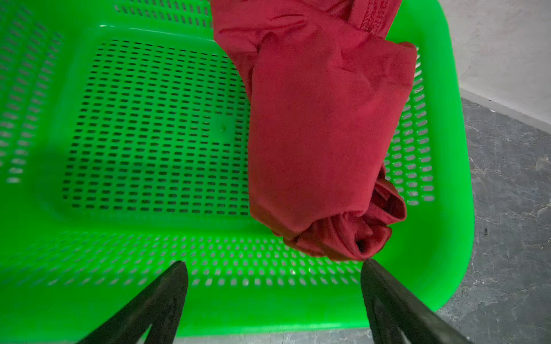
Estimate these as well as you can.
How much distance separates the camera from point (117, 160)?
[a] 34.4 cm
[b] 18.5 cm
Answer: b
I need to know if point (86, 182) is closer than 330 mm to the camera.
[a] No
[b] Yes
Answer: b
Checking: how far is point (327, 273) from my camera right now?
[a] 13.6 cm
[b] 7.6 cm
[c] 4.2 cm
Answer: a
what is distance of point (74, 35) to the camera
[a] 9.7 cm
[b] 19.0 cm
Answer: b
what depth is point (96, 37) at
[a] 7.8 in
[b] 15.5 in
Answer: a
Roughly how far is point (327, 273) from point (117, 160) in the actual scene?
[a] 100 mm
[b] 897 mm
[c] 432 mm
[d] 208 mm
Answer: d
